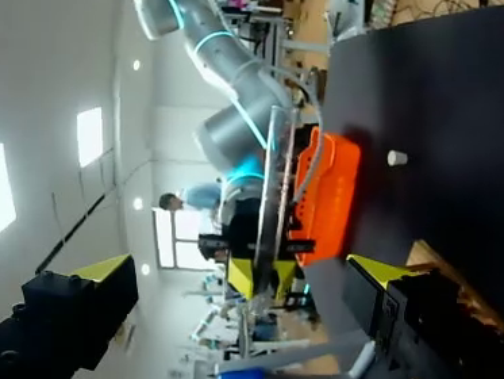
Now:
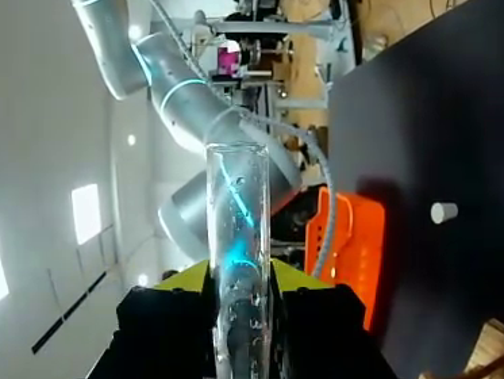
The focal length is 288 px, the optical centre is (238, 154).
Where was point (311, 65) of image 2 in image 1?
[321, 10]
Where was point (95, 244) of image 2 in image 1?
[96, 167]
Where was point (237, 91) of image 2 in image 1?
[244, 24]
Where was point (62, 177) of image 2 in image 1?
[68, 102]
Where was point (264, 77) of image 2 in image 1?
[273, 14]
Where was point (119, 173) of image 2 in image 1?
[122, 97]
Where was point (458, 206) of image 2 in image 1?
[408, 156]
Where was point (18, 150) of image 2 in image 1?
[29, 76]
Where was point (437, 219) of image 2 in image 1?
[390, 163]
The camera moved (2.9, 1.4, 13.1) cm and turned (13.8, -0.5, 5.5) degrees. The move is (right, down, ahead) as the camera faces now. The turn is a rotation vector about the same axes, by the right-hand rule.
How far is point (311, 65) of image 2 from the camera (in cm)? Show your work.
Match in image 1: (321, 10)
Lens distortion: too large to triangulate
Estimated depth: about 322.9 cm
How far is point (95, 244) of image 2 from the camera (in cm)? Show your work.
Match in image 1: (96, 167)
Lens distortion: too large to triangulate
Estimated depth: about 306.1 cm
